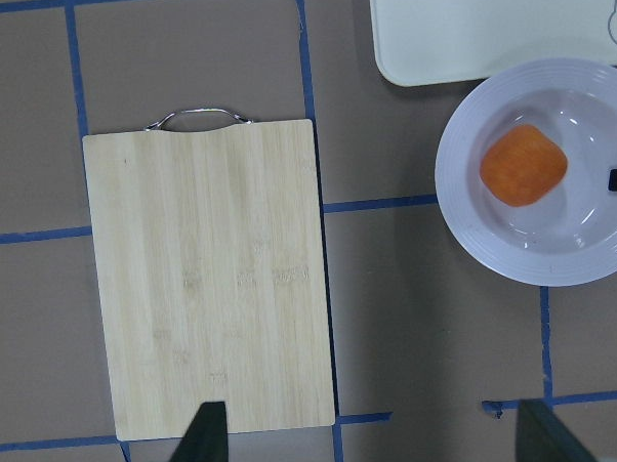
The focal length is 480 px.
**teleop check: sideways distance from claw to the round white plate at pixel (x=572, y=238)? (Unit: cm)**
right: 24.6cm

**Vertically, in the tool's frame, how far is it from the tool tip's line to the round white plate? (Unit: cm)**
up: 2.2cm

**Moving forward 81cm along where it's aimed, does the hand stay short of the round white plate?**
no

